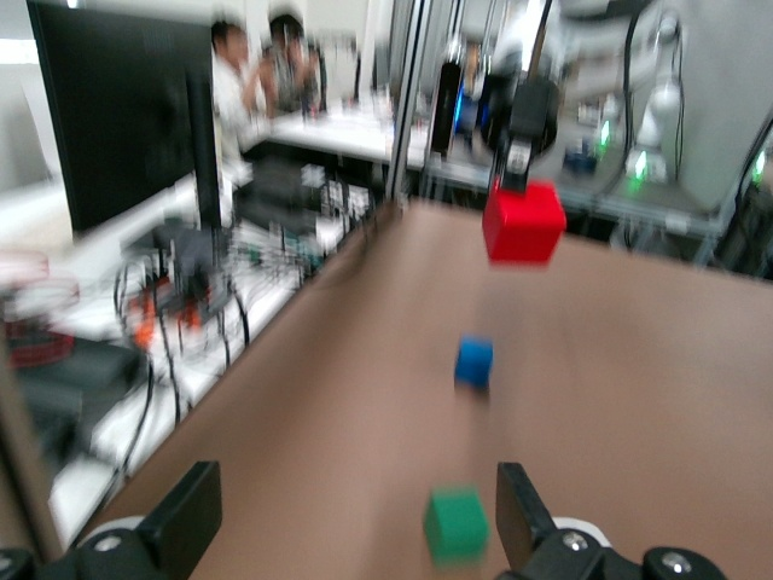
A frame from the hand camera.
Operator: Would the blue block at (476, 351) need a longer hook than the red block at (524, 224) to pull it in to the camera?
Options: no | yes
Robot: yes
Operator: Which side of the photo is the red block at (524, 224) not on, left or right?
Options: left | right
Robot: left
